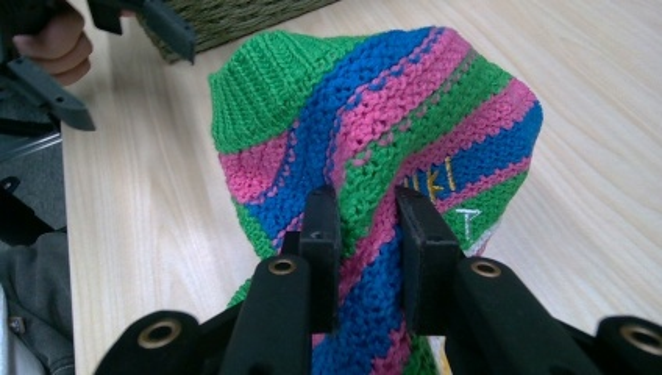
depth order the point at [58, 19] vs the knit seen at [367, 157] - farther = point at [58, 19]
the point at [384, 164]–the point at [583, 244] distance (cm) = 18.7
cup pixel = not visible
